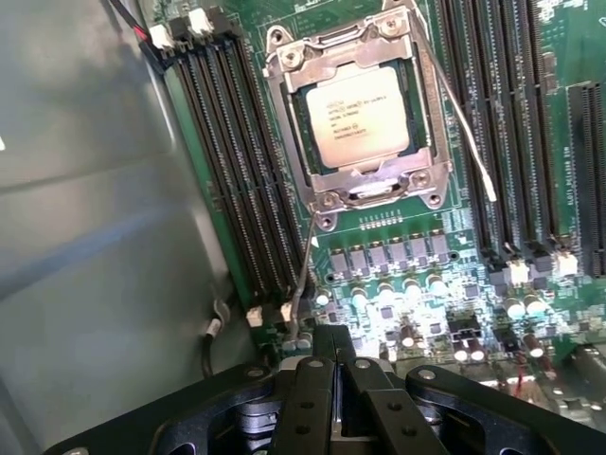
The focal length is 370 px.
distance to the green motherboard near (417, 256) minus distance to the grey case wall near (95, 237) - 5.7 centimeters
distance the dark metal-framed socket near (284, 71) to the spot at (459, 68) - 7.9 centimeters
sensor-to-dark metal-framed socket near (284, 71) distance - 17.5 centimeters
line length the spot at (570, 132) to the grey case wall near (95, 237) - 20.4 centimeters
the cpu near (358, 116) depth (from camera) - 17.2 centimeters
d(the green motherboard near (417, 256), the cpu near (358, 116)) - 7.5 centimeters
